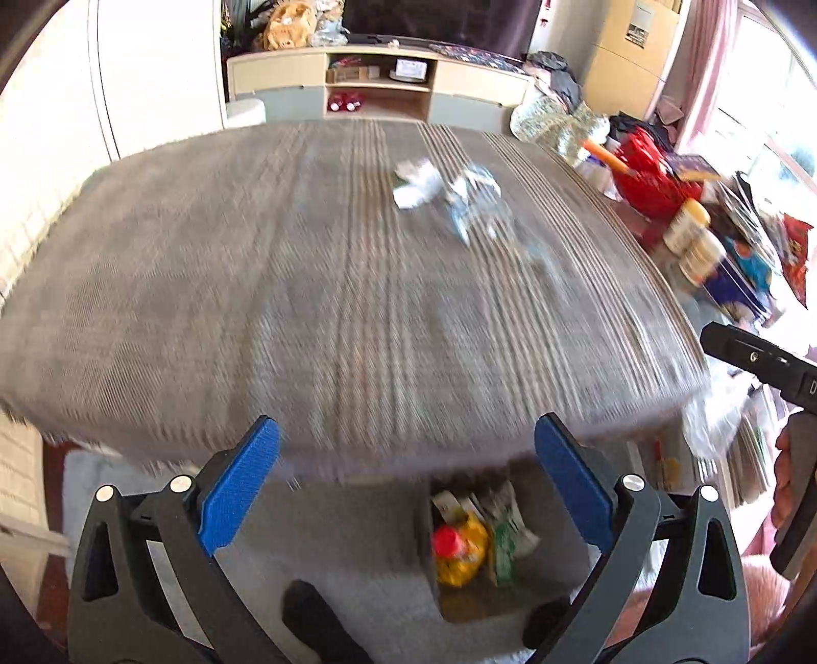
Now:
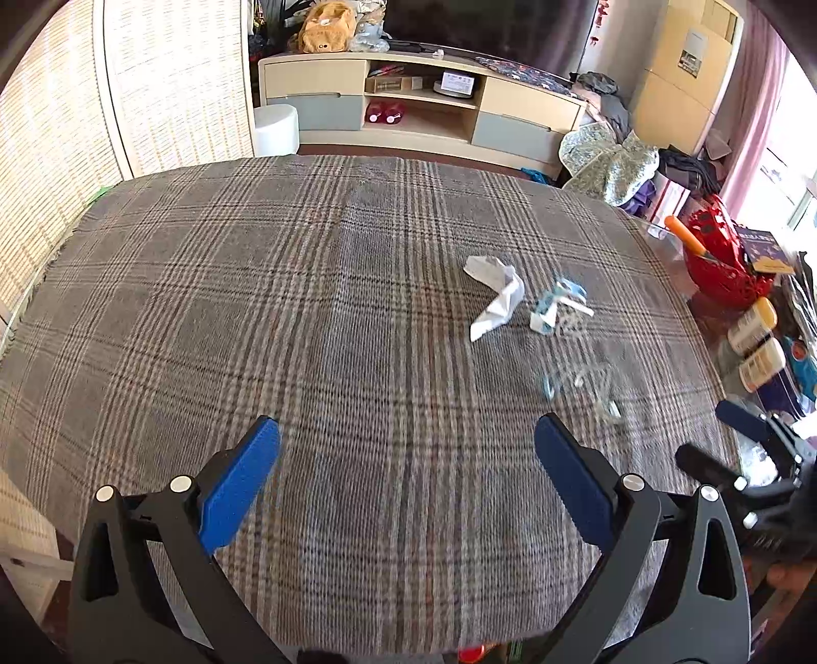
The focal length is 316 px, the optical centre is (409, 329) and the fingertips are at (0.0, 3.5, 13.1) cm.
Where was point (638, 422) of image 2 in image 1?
[556, 267]
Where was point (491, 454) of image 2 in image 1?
[416, 271]
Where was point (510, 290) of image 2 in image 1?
[428, 177]
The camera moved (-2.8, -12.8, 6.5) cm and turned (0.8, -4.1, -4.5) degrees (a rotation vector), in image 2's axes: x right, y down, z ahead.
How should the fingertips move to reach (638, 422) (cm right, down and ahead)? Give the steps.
In image 1: (556, 267)
Lens distortion: too large to triangulate
Depth ~ 21.5 cm
Right of the camera ~ 20.2 cm
Down from the camera ~ 8.2 cm
From the fingertips = (right, down, depth) - fingertips = (20.2, 8.2, 21.5) - (0.0, 3.5, 13.1) = (20.2, 4.7, 8.4) cm
Between the fingers? no
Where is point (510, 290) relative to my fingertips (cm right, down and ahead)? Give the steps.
In image 1: (428, 177)
Lens distortion: too large to triangulate
Depth ~ 23.2 cm
Right of the camera ~ 7.8 cm
Down from the camera ~ -3.0 cm
From the fingertips = (right, down, depth) - fingertips = (7.8, -3.0, 23.2) - (0.0, 3.5, 13.1) = (7.8, -6.5, 10.1) cm
Between the fingers? no
